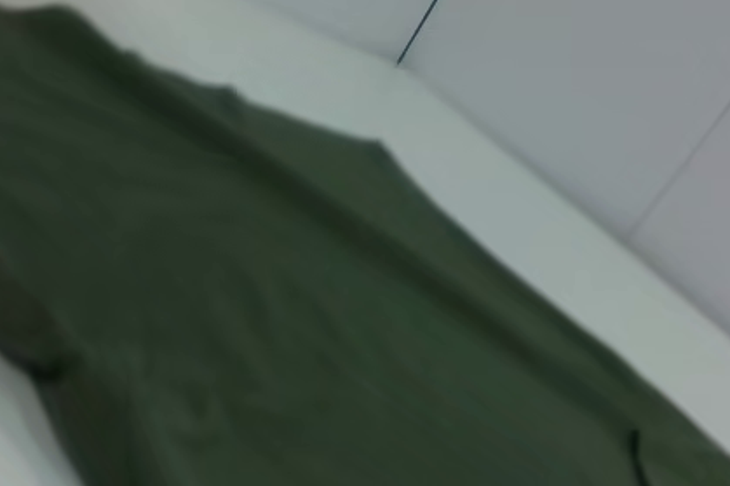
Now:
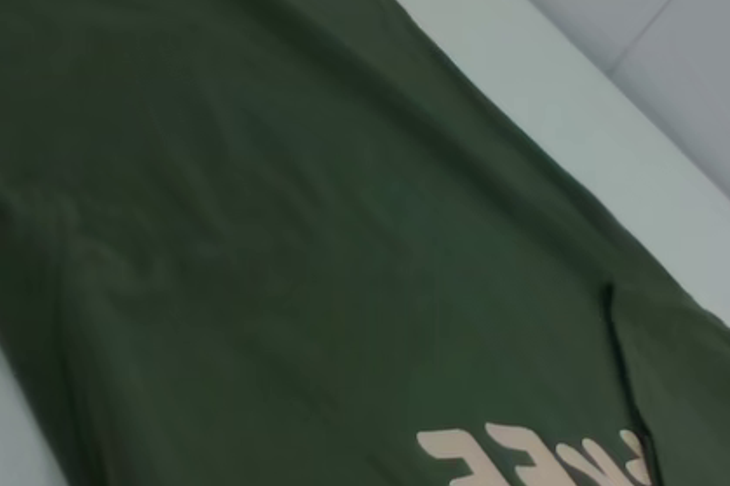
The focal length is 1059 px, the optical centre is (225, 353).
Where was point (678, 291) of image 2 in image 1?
[703, 436]
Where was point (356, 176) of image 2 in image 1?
[387, 334]
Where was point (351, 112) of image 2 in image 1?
[379, 278]
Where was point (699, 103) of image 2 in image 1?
[712, 267]
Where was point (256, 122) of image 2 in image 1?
[294, 288]
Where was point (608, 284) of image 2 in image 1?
[635, 432]
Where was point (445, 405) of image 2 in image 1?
out of view
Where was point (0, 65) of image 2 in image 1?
[69, 244]
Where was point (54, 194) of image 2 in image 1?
[119, 348]
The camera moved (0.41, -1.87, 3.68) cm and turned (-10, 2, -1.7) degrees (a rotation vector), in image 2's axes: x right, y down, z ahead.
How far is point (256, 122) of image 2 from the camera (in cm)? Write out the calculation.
In image 1: (294, 288)
Lens distortion: small
Corrected for the turn = (294, 288) rotated by (10, -2, 1.7) degrees = (263, 100)
Disparity in y = 100 - 122 = -22 px
Pixels from centre = 100 - 353 = -253 px
Depth = (focal length * move down - pixels from centre * move ahead) / disparity = (1059 * (-1.87) - (-253) * 3.68) / (-22) = (-1980.33 - (-931.04)) / (-22) = -1049.29 / (-22) = 47.7 cm
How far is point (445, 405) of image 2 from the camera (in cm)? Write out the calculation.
In image 1: out of view, so can't triangulate
Estimated depth ~ 38.9 cm
